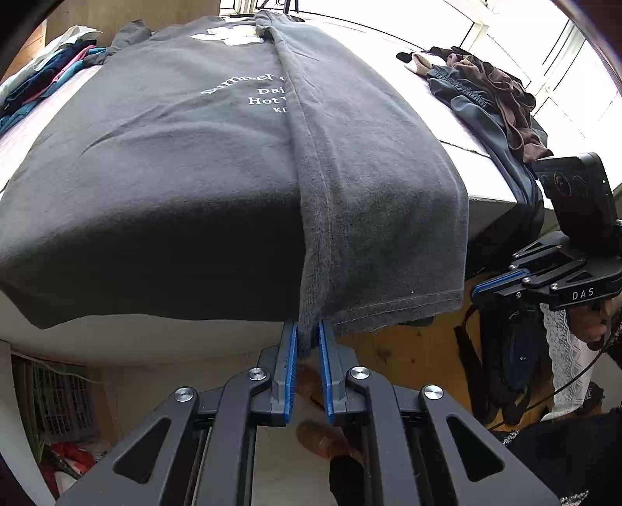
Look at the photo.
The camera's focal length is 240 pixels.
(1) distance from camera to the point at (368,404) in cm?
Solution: 6.2
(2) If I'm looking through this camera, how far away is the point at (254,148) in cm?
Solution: 11.8
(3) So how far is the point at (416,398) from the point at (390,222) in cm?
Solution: 9.0
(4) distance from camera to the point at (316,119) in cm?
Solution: 13.0
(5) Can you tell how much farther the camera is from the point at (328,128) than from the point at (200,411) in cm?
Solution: 7.0
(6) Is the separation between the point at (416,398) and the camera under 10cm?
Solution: yes
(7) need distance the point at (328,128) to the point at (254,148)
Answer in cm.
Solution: 4.7
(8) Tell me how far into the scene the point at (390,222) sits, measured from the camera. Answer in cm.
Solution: 12.3
